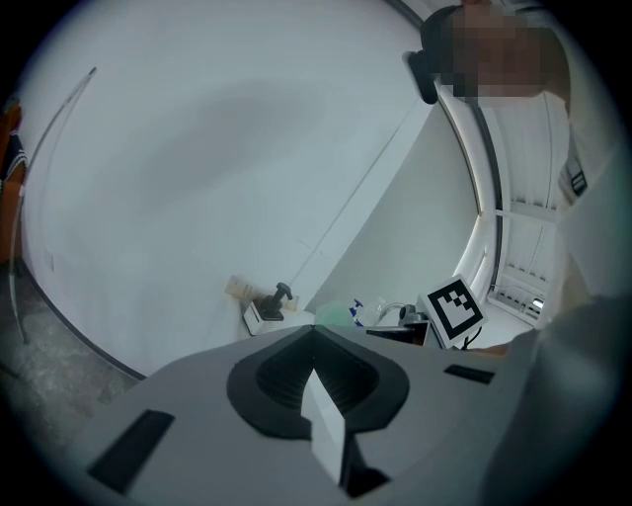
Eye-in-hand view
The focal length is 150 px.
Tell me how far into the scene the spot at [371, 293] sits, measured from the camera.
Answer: 780 mm
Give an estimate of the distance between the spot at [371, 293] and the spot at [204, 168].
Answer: 872 mm
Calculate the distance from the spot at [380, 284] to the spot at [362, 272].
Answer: 165 mm
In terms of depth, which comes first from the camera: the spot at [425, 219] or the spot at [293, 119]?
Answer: the spot at [293, 119]
